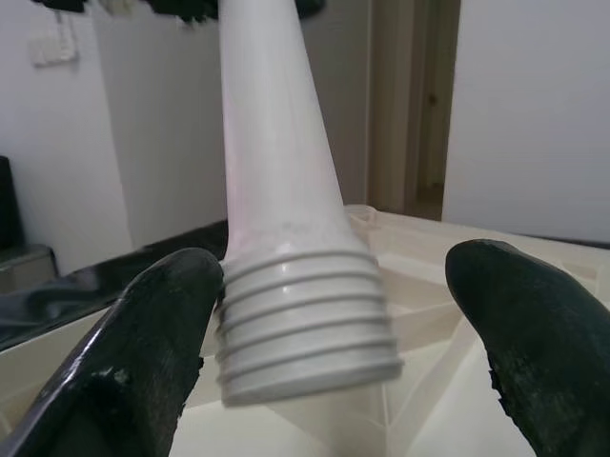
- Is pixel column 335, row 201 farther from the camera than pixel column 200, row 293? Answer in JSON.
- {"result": true}
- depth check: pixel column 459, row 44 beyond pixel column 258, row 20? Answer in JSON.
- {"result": true}
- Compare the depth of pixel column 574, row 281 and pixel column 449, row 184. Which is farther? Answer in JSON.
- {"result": "pixel column 449, row 184"}
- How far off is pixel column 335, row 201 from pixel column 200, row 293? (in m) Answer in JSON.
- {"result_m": 0.043}
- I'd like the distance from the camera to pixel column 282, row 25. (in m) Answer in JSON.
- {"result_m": 0.125}
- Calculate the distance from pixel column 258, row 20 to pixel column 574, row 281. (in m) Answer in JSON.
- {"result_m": 0.113}
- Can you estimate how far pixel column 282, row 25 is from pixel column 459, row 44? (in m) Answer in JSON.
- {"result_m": 0.521}
